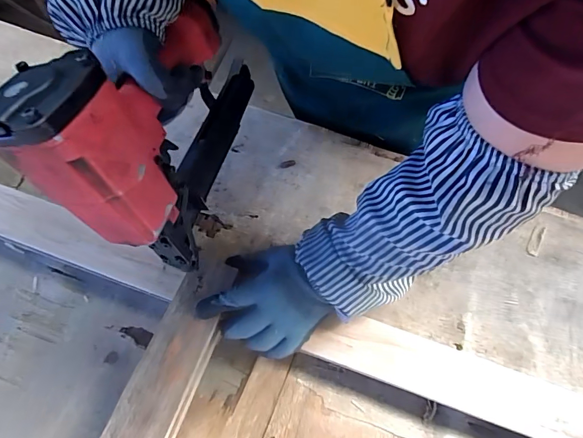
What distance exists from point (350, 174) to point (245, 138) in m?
0.171

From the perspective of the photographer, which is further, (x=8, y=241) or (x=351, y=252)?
(x=8, y=241)

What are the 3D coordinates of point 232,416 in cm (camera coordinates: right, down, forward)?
(-6.6, 22.6, 47.3)

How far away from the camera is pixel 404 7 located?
19.6 centimetres

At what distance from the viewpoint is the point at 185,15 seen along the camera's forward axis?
39.1cm

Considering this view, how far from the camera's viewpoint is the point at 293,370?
48.9 centimetres

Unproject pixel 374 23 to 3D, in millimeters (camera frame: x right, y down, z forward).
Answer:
(46, -107, 211)

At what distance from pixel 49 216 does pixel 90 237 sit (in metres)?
0.061

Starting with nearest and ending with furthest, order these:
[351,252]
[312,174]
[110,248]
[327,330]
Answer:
[351,252] < [327,330] < [110,248] < [312,174]

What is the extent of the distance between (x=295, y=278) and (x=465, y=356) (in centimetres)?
23.8

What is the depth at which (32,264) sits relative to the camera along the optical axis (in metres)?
0.539

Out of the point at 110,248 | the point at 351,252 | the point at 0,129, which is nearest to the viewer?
the point at 0,129

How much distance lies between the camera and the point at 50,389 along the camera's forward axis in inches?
19.18

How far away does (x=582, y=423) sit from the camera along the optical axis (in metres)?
0.419

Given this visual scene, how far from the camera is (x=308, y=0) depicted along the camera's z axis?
23.1 centimetres

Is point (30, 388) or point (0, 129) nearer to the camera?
point (0, 129)

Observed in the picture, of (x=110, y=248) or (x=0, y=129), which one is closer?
(x=0, y=129)

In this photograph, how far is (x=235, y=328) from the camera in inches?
17.31

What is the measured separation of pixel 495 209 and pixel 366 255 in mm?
141

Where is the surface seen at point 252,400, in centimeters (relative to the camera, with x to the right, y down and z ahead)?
(-4.5, 21.1, 48.0)

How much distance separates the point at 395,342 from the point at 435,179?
0.267 metres

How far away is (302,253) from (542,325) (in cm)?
33.7

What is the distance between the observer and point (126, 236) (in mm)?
344
